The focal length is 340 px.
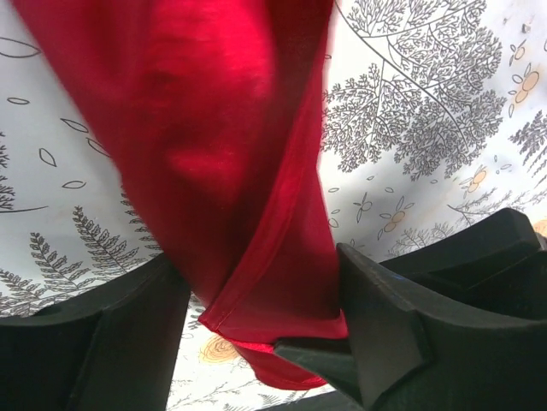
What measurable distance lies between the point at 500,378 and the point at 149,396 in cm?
8.6

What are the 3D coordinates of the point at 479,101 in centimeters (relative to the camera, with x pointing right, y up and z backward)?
(10.6, 5.4, -16.6)

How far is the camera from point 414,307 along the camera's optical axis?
75 millimetres

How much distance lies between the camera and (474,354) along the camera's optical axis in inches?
1.94

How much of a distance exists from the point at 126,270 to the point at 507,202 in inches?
10.32

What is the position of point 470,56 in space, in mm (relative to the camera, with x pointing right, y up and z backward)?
(89, 67, -145)

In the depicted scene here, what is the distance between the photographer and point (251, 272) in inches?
4.70

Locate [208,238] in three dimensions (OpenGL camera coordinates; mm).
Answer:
(-20, -10, -116)

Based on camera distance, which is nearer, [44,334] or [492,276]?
[44,334]

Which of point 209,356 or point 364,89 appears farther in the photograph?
point 209,356

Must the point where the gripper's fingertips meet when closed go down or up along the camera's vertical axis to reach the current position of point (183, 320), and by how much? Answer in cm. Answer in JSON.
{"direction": "down", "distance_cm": 2.6}

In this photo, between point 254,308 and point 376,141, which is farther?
point 376,141

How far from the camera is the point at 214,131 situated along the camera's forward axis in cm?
10.2

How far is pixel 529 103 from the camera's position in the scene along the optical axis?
7.17 inches

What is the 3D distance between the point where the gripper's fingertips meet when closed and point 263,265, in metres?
0.03

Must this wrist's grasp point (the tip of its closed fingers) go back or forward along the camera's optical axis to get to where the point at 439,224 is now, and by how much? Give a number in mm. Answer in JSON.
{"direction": "forward", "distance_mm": 77}

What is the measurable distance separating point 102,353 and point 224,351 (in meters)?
0.17

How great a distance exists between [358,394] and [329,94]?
14.4 cm

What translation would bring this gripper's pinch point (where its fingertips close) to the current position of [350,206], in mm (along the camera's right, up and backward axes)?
(46, 19, -28)

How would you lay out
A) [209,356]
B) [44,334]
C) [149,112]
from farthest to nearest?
[209,356] → [149,112] → [44,334]

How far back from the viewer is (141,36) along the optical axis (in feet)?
0.29

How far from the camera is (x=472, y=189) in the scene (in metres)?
0.22

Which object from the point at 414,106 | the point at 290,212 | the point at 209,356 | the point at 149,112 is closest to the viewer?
the point at 149,112

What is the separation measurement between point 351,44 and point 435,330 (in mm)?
101

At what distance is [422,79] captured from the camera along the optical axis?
0.14 meters

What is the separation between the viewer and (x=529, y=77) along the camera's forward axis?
169 mm

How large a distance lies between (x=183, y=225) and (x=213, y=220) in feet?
0.03
